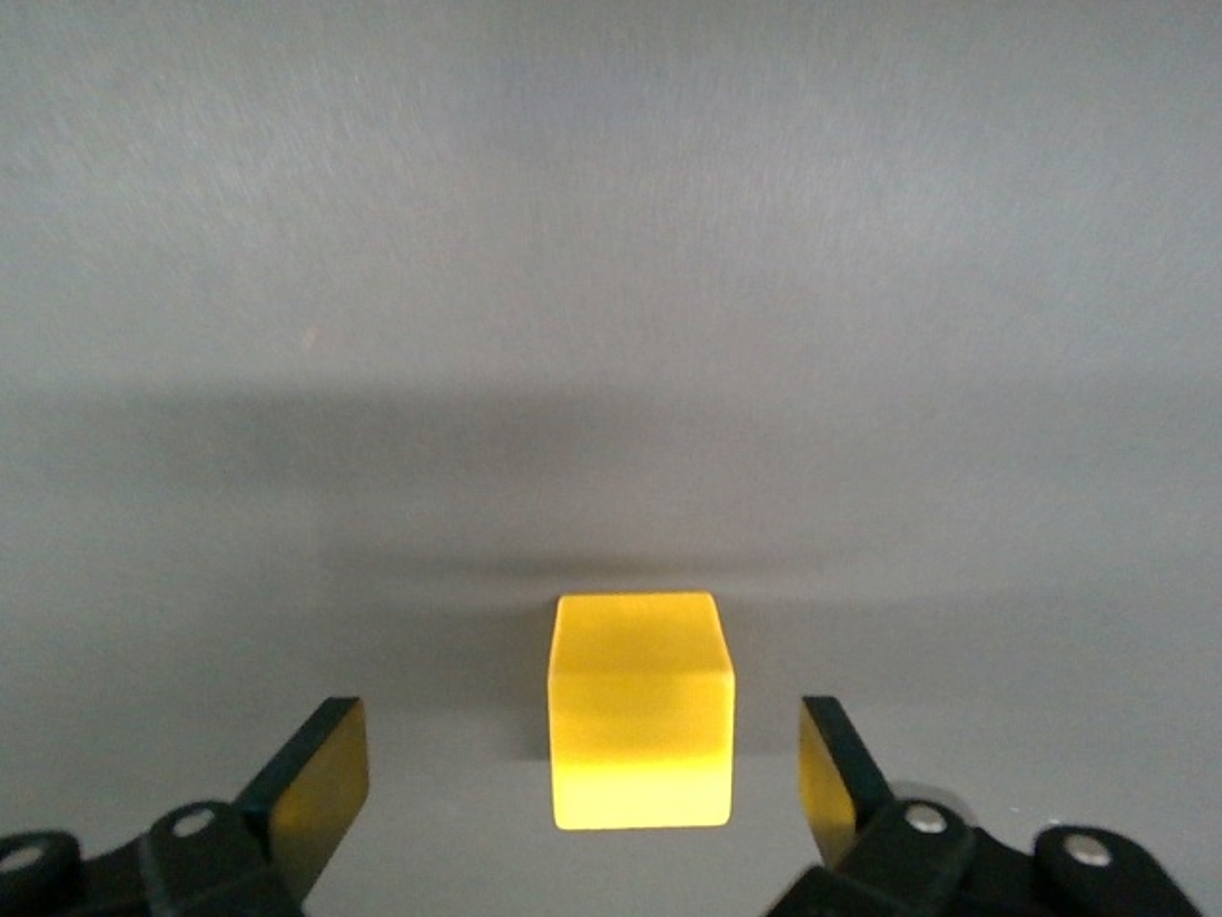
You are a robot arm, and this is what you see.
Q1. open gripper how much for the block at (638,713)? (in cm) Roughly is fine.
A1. Approximately 5 centimetres.

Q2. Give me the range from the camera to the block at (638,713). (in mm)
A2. Approximately 192 millimetres.

